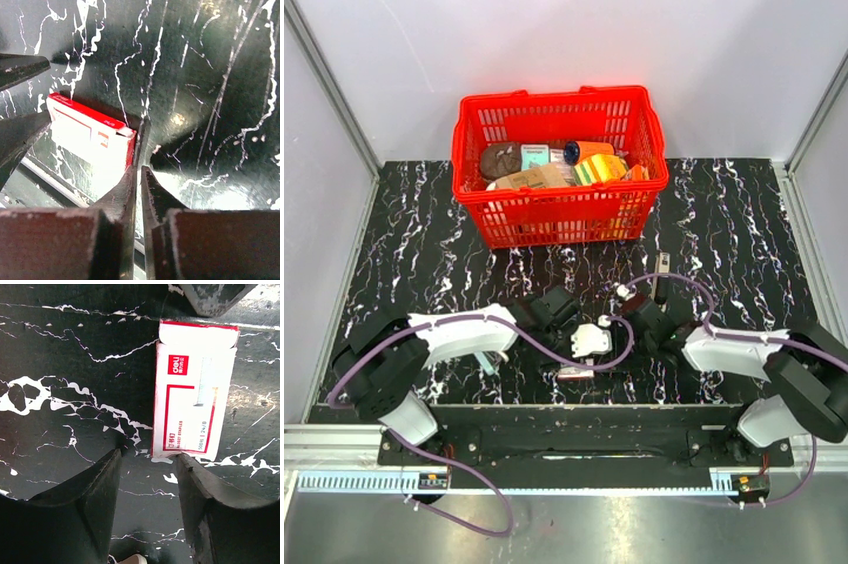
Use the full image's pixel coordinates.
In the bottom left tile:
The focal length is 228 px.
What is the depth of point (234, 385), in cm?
12.9
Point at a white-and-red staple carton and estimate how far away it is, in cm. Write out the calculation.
Position in the image: (197, 389)
Edge pixels: (188, 453), (199, 324)
Size in the image = √((199 − 188)² + (453 − 324)²) = 129 px
Actual size ≈ 7.2 cm
Depth = focal length × actual size ÷ size in the image = 228 × 7.2 ÷ 129 = 12.7 cm
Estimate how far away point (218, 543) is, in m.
0.063
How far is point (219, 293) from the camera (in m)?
0.080
